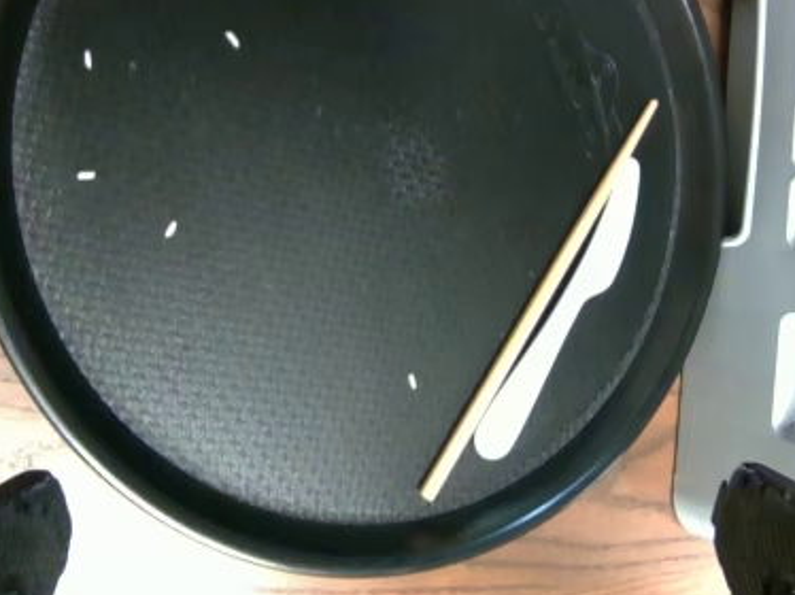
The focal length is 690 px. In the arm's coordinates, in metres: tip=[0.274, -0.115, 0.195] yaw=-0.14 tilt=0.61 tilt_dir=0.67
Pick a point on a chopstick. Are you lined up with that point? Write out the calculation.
Chopstick: pixel (519, 336)
Spot straight below the gripper: (171, 332)
Error right in the image ~ 0.164 m
Error up in the image ~ -0.008 m
Image right, in the arm's axes = (cos(yaw), sin(yaw)) = (cos(-0.14), sin(-0.14)) = (0.990, -0.140)
Image up, in the arm's axes = (-sin(yaw), cos(yaw)) = (0.140, 0.990)
Move = error right * image right + error up * image up = 0.164 * (0.990, -0.140) + (-0.008) * (0.140, 0.990) = (0.161, -0.031) m
Goal = tip + move = (0.274, -0.115) + (0.161, -0.031) = (0.435, -0.146) m
Length of the move = sqrt(0.161**2 + (-0.031)**2) = 0.164 m
Lined up (within 0.02 m)? 0.164 >= 0.02, so no
